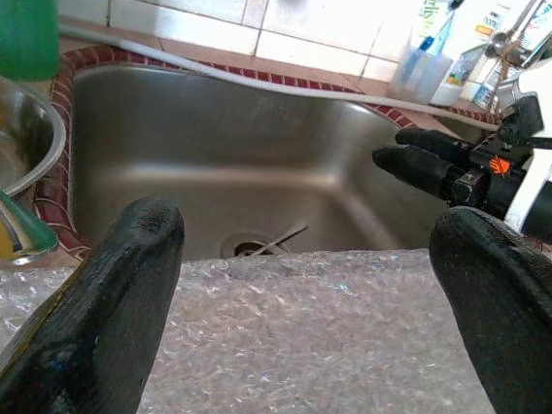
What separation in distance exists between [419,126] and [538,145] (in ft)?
0.998

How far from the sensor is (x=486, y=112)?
2.305 ft

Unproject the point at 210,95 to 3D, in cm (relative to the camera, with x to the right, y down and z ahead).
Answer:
(-7.8, -13.2, 46.2)

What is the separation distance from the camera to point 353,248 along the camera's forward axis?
51.7 cm

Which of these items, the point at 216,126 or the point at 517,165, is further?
the point at 216,126

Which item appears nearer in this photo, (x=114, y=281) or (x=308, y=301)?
(x=114, y=281)

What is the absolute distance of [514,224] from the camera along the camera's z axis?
0.812ft

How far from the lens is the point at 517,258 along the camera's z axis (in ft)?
0.244

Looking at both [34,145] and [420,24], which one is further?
[420,24]

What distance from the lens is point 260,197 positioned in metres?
0.541

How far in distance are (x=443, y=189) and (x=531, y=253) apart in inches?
8.27

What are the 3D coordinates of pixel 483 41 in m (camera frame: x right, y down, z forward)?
(0.314, -0.251, 0.578)

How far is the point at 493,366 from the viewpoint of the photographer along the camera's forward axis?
7.7 cm

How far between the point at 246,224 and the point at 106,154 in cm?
18.0

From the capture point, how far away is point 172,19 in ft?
1.565

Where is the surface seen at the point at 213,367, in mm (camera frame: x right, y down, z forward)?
(-23, 58, 141)

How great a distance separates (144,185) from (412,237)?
34.0 cm

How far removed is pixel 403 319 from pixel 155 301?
139 millimetres

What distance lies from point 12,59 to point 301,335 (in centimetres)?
29.0

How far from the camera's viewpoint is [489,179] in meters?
0.255

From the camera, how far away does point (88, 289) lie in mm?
64

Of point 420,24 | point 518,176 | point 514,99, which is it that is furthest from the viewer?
point 420,24

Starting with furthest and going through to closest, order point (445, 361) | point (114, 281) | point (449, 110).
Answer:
point (449, 110)
point (445, 361)
point (114, 281)
